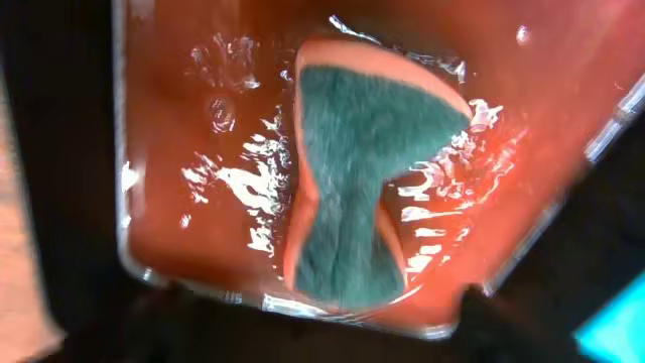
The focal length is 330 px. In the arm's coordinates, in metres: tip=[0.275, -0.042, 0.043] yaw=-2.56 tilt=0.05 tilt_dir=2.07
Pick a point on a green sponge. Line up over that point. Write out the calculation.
Green sponge: at (368, 192)
Where the gripper would land: (321, 243)
Offset right in the image ~ 0.015 m
Offset up in the image ~ 0.021 m
Image right, in the arm's axes = (cos(yaw), sin(yaw)) = (cos(-2.56), sin(-2.56)) = (-0.836, -0.549)
Image up, in the arm's axes = (-sin(yaw), cos(yaw)) = (0.549, -0.836)
Move = offset right * image right + offset up * image up = 0.015 * (-0.836, -0.549) + 0.021 * (0.549, -0.836) = (-0.001, -0.026) m
Target = tip + move = (0.275, -0.042) + (-0.001, -0.026) = (0.274, -0.068) m
Distance to move = sqrt((-0.001)**2 + (-0.026)**2) = 0.026 m
Lined up before the move (within 0.02 m)? 0.026 >= 0.02, so no
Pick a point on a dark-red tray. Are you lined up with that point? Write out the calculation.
Dark-red tray: at (191, 120)
Where the gripper would land: (321, 243)
Offset right in the image ~ -0.049 m
Offset up in the image ~ 0.037 m
Image right, in the arm's axes = (cos(yaw), sin(yaw)) = (cos(-2.56), sin(-2.56)) = (-0.836, -0.549)
Image up, in the arm's axes = (-sin(yaw), cos(yaw)) = (0.549, -0.836)
Move = offset right * image right + offset up * image up = -0.049 * (-0.836, -0.549) + 0.037 * (0.549, -0.836) = (0.061, -0.004) m
Target = tip + move = (0.275, -0.042) + (0.061, -0.004) = (0.336, -0.046) m
Distance to move = sqrt(0.061**2 + (-0.004)**2) = 0.061 m
Lined up (within 0.02 m)? 0.061 >= 0.02, so no
